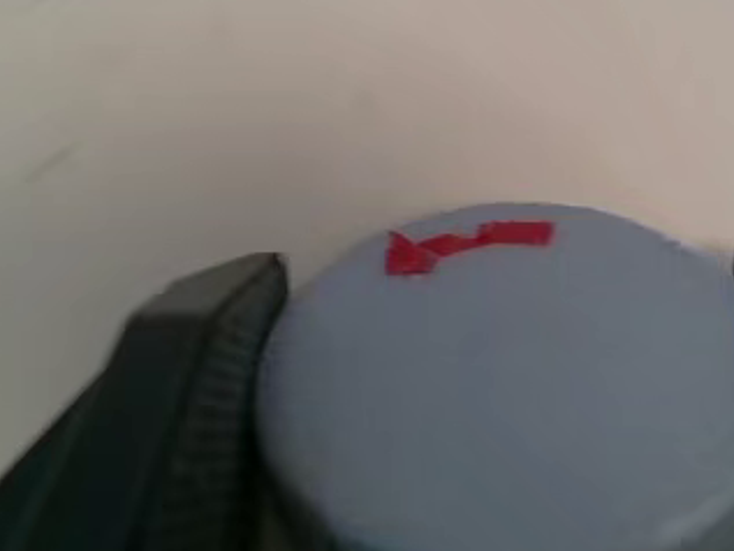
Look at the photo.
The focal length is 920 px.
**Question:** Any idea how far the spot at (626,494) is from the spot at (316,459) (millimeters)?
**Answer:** approximately 25 mm

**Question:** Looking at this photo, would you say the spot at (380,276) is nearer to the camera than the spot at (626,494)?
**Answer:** no

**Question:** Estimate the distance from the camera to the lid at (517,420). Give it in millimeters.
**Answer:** approximately 75 mm

